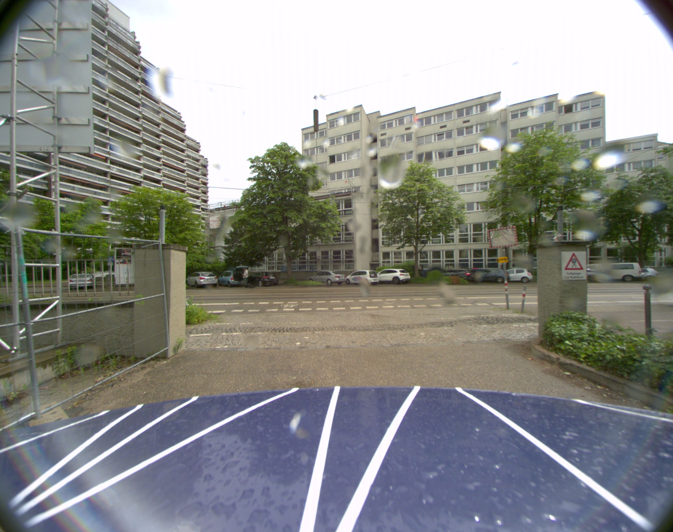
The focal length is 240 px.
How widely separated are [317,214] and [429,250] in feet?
65.9

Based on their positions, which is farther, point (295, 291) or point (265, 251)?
point (265, 251)

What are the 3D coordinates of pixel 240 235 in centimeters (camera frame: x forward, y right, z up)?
(2671, -1101, 368)

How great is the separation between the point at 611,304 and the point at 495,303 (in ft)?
16.9

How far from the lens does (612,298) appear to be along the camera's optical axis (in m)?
12.5

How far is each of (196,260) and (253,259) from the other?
9759 millimetres

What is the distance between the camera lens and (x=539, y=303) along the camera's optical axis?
4717 mm

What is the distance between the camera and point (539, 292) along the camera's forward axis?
4694mm

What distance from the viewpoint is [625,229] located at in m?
25.4

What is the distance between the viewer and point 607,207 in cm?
2720

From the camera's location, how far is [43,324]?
12.8ft

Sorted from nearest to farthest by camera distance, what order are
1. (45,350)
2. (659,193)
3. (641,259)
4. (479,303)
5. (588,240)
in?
(45,350) < (479,303) < (659,193) < (588,240) < (641,259)

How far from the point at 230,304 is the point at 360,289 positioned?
10.4m

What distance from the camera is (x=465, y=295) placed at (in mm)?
14326

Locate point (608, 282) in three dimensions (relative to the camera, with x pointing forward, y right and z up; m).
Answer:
(25.26, 28.91, -1.45)

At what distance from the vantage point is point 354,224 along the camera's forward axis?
31.6 m

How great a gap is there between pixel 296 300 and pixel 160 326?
9164 mm

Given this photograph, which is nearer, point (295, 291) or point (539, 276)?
point (539, 276)

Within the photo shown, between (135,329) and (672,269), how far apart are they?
33.8 feet

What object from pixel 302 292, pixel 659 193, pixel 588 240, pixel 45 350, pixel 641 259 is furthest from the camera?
pixel 641 259

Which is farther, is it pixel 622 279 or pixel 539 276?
pixel 622 279

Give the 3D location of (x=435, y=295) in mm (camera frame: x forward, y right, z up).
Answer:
(14515, 6000, -1647)

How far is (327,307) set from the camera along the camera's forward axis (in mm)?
10733
